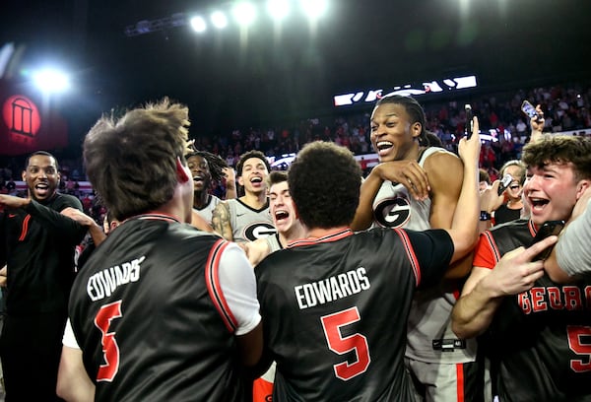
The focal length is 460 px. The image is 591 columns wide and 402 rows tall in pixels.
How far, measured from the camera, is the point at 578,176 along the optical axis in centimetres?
193

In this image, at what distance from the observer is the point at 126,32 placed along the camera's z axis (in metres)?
16.7

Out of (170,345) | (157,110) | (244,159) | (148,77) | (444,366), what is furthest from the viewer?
(148,77)

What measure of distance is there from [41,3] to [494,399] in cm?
1820

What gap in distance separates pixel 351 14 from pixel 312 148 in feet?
51.3

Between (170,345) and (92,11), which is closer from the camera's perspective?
(170,345)

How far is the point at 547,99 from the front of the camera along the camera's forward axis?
51.3ft

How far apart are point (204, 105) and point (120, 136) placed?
20.1 meters

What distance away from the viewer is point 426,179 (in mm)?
2039

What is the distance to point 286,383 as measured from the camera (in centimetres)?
178

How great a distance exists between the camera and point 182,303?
1.29 m

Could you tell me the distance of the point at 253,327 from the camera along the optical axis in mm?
1408

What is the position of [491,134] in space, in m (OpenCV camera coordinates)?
(6.46, -2.20, 15.03)

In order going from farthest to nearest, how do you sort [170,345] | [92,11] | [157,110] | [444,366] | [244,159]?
[92,11] > [244,159] > [444,366] > [157,110] > [170,345]

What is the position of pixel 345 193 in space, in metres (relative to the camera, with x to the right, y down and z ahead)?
(0.19, -0.03, 1.77)

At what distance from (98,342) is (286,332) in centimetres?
65

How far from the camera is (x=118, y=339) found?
4.38ft

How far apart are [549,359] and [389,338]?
2.38ft

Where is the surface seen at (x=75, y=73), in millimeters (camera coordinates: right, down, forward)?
(-8856, -5131, 18312)

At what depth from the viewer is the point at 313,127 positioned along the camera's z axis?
19.1 m

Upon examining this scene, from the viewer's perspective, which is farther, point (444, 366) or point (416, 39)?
point (416, 39)

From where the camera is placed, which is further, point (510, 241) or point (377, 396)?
point (510, 241)

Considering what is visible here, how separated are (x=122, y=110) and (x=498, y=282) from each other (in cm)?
151
